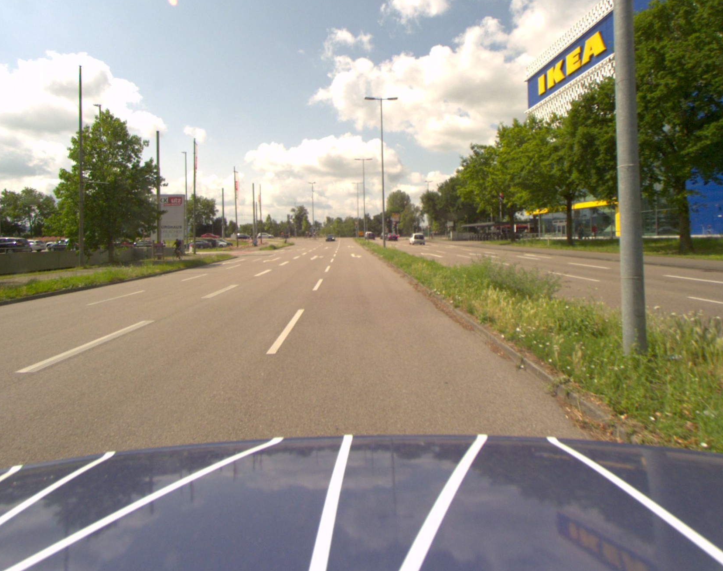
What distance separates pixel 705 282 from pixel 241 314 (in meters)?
15.3

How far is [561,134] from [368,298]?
1161 inches

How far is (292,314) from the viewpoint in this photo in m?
8.72

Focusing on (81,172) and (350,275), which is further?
(81,172)

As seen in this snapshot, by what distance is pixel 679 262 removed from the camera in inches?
822

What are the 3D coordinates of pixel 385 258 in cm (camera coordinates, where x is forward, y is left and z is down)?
(2277, -129, -164)

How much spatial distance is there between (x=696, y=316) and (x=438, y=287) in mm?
4846

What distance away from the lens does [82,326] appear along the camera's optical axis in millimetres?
8209

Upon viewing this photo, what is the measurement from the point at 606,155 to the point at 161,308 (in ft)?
81.5

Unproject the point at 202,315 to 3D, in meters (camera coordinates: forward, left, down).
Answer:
(8.95, 3.61, 0.64)

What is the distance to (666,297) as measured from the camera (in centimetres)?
1020

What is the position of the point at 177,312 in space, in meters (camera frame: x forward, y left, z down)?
(9.43, 4.41, 0.62)

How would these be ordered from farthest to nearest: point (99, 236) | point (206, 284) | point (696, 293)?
1. point (99, 236)
2. point (206, 284)
3. point (696, 293)

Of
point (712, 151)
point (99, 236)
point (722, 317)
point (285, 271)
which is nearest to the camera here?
point (722, 317)

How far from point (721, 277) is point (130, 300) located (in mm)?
21274

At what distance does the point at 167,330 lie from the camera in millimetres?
7613

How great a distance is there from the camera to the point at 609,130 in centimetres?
2539

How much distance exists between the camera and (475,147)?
46.7m

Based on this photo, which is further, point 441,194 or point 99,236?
point 441,194

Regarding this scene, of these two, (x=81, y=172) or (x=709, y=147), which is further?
(x=81, y=172)

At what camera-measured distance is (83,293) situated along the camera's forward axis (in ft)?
46.2

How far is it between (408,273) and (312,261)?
12010 mm

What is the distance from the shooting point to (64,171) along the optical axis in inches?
886
